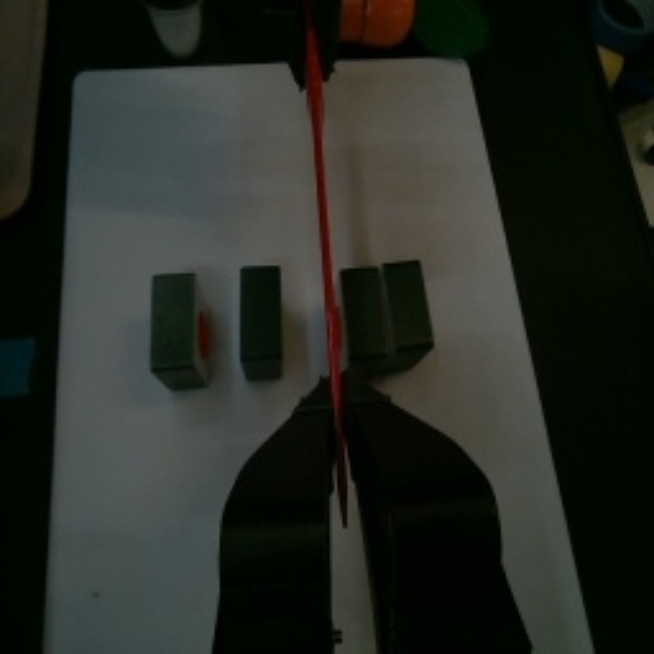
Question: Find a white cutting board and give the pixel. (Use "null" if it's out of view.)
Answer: (486,180)

